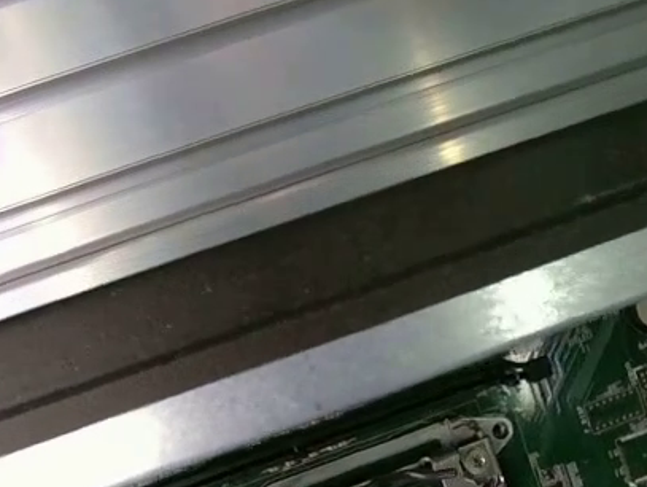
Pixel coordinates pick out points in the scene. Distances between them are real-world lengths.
How far does the point at 457,96 sit from the point at 175,7? Answer in a sentence. The point at 175,7 and the point at 457,96 are 10.8 cm apart.
Which is nearer to the camera, would you say: the point at 468,29 or the point at 334,424? Answer in a sentence. In the depth comparison of the point at 468,29 and the point at 334,424, the closer one is the point at 334,424.
Estimate depth: the point at 534,42. Answer in a sentence. In this image, the depth of the point at 534,42 is roughly 24.5 cm.
Depth to the point at 415,331, please. Answer in a sentence. The point at 415,331 appears at a camera distance of 6.0 cm.
Judging from the image, how far is the point at 468,29 from the point at 534,42? Answer in a sentence. The distance from the point at 468,29 to the point at 534,42 is 2.5 cm.
Is it the point at 175,7 or the point at 598,304 that's closer to the camera? Answer in a sentence. Measured from the camera, the closer of the point at 175,7 and the point at 598,304 is the point at 598,304.
Looking at this photo, what's the depth of the point at 457,96? Answer in a sentence. Measured from the camera, the point at 457,96 is 24.0 cm away.
What's the 3D distance the point at 415,331 to the point at 598,304? Answer in a sentence. The Euclidean distance from the point at 415,331 to the point at 598,304 measures 1.8 cm.
